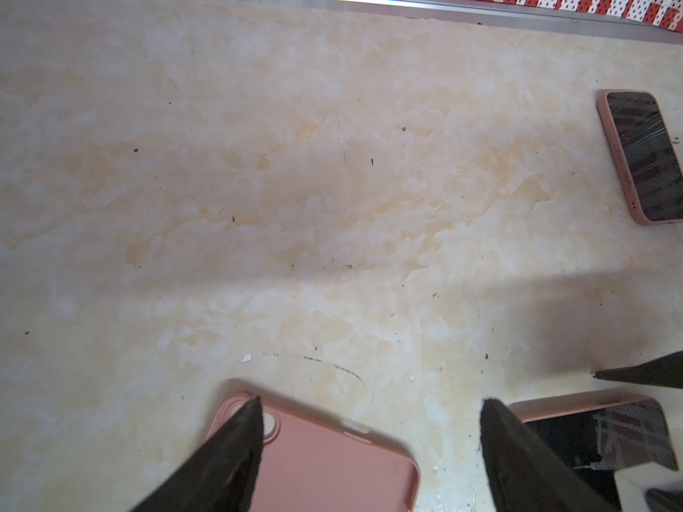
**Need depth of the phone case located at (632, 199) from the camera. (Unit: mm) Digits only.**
304

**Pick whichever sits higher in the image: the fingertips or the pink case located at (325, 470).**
the fingertips

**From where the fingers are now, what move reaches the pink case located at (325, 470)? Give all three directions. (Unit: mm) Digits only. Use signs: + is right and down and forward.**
(-33, 134, 58)

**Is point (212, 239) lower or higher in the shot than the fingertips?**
higher

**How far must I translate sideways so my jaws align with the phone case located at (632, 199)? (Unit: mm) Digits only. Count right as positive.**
277

